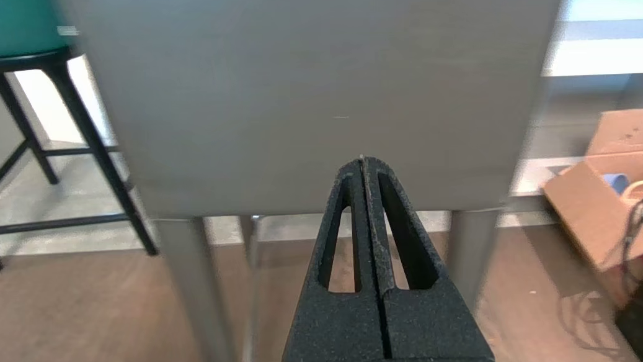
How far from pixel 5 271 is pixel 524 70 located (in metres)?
1.24

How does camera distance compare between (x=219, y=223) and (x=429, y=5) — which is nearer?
(x=429, y=5)

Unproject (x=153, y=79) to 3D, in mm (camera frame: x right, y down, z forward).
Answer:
(-126, -76, 302)

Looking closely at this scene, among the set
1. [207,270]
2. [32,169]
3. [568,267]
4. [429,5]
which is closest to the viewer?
[429,5]

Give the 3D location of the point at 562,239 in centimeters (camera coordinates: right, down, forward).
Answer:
(64.6, 15.8, 104.2)

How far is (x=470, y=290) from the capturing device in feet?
1.54

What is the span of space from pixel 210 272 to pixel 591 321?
853 mm

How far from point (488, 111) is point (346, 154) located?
123 mm

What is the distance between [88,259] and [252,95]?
958 mm

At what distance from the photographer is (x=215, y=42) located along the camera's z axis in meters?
0.29

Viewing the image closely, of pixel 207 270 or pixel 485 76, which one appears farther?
pixel 207 270

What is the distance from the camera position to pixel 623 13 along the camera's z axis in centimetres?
108.0

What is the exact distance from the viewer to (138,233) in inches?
39.62

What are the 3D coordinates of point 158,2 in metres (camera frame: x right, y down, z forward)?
(-0.110, -0.120, 0.270)

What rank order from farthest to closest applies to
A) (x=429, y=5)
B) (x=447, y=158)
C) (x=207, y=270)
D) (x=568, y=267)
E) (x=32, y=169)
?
1. (x=32, y=169)
2. (x=568, y=267)
3. (x=207, y=270)
4. (x=447, y=158)
5. (x=429, y=5)

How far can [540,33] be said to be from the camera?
0.943 feet

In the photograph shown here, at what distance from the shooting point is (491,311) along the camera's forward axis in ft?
2.91

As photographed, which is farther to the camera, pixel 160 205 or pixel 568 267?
pixel 568 267

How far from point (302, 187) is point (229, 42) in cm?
14.1

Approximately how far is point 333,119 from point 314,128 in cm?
1.8

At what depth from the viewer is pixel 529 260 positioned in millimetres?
995

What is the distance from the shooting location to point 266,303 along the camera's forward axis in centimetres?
92.7

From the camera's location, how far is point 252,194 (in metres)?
0.37
